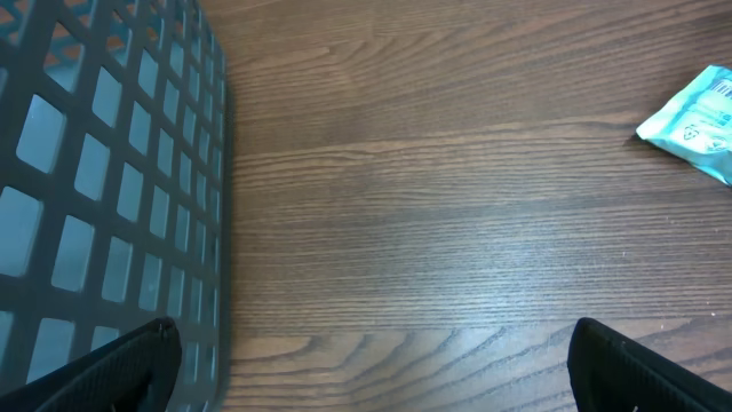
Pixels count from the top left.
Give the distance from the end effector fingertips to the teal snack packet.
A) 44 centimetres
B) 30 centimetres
B
